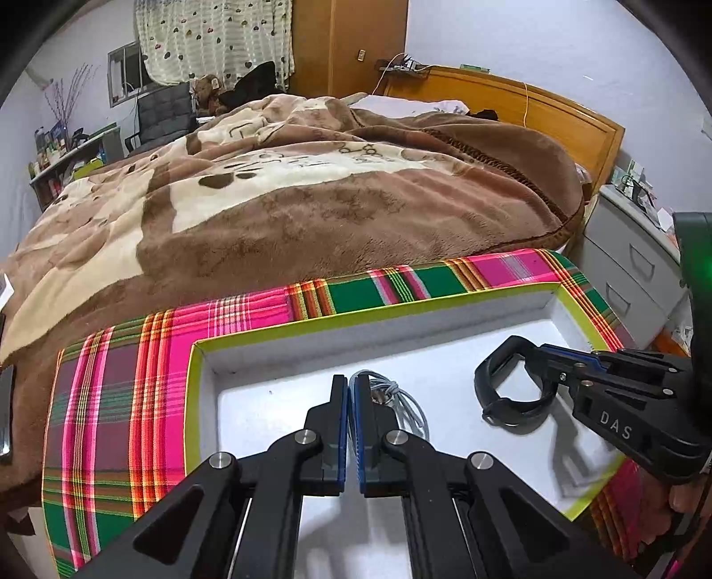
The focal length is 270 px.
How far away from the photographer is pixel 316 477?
6.1cm

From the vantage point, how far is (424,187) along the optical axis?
0.510 metres

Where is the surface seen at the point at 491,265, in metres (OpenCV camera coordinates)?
(0.141, -0.047, 0.250)

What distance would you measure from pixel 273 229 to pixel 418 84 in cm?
157.5

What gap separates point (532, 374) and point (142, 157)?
1359mm

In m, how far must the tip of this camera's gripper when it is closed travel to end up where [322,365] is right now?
0.038

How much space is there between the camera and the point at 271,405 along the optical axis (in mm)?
146

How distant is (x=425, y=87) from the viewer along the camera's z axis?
1.166 metres

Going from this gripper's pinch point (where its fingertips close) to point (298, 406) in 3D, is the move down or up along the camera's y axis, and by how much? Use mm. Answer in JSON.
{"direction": "down", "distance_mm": 19}

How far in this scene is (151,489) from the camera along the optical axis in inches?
3.91

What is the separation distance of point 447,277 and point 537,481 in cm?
17.9

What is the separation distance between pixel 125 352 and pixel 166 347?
1.66 inches

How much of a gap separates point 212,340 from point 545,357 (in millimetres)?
205

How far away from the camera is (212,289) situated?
0.983ft

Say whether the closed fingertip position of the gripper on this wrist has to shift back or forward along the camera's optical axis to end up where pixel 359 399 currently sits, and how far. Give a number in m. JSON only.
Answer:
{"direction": "back", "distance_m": 0.037}

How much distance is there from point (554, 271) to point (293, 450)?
328 mm

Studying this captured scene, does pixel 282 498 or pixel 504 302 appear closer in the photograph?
pixel 282 498

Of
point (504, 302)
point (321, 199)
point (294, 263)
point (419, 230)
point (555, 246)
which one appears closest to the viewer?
point (504, 302)

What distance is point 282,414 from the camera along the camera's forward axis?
143 millimetres

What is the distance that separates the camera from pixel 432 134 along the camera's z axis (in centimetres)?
69.0

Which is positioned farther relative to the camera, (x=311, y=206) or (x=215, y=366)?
(x=311, y=206)

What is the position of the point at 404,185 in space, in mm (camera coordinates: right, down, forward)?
(101, -249, 493)

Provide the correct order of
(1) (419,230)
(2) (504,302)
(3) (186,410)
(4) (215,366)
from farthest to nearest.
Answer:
(1) (419,230)
(2) (504,302)
(4) (215,366)
(3) (186,410)

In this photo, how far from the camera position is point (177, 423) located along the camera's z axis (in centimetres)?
13.1

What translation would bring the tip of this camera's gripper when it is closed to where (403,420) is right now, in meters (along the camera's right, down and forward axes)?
(0.028, 0.025, 0.010)

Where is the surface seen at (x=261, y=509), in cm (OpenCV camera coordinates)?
(-1.9, 4.2, 4.4)

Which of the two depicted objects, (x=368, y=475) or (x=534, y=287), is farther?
(x=534, y=287)
